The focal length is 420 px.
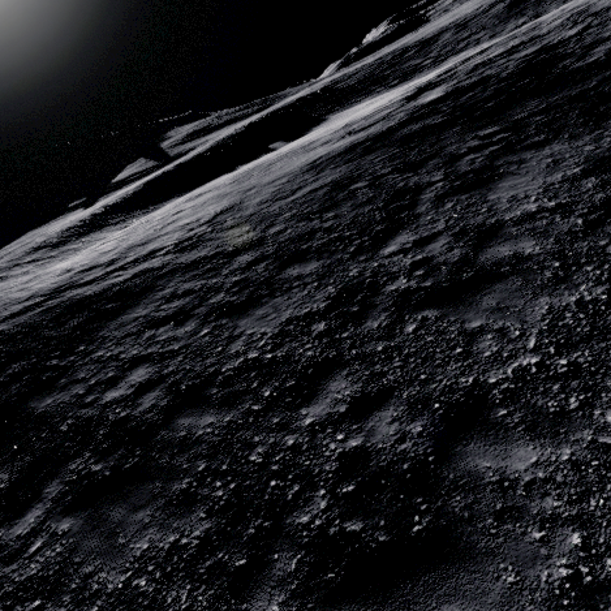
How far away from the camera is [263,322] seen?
7.78 meters

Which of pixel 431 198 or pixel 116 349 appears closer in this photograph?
pixel 116 349

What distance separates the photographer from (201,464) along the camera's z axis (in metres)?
5.46

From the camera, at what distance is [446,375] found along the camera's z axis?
5.16 meters

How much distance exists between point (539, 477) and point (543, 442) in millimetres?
395

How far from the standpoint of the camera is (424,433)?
181 inches

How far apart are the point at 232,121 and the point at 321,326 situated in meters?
61.5

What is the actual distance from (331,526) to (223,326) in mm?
4831

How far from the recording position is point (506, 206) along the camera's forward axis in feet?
26.6

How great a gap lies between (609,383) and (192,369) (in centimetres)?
604

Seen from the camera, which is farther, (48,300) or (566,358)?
(48,300)

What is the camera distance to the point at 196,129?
66383 mm

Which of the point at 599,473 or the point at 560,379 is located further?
the point at 560,379

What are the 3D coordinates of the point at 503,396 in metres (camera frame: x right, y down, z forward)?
(2.25, 1.03, 4.61)

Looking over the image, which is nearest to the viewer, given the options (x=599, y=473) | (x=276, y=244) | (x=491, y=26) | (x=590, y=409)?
(x=599, y=473)

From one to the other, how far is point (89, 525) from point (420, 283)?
5923 millimetres

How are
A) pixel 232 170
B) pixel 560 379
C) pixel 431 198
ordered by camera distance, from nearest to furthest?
pixel 560 379
pixel 431 198
pixel 232 170

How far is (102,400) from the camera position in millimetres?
7556

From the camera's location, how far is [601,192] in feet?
24.0

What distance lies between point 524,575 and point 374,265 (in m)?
5.69

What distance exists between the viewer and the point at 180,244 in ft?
45.0

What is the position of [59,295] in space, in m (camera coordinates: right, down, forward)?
(-7.69, -0.32, 13.40)

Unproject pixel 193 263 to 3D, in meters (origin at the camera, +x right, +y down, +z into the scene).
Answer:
(-3.07, -1.14, 11.68)
